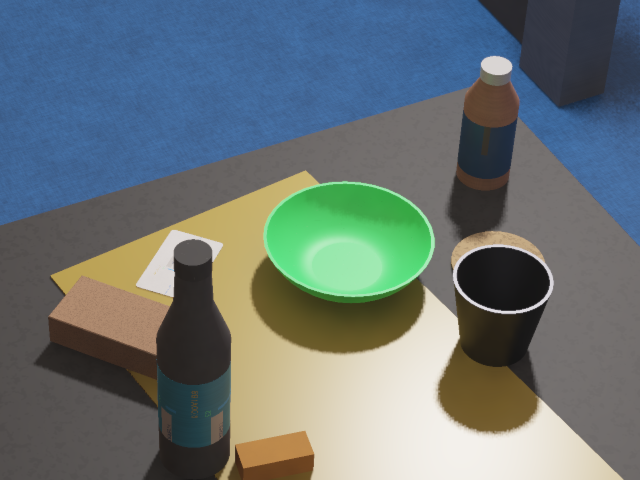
Q1. narrower than 0.1 meters, the cup @ (500,290)?
A1. Yes

Q2. How much jaw opening does the bottle @ (488,127) require (m)? Answer in a sentence.
A2. The bottle @ (488,127) measures 0.05 meters across.

Q3. Say how far the bowl @ (348,241) is from the cup @ (500,290). [m] Answer in a sentence.
A3. Between the bowl @ (348,241) and the cup @ (500,290), the distance is 0.17 meters.

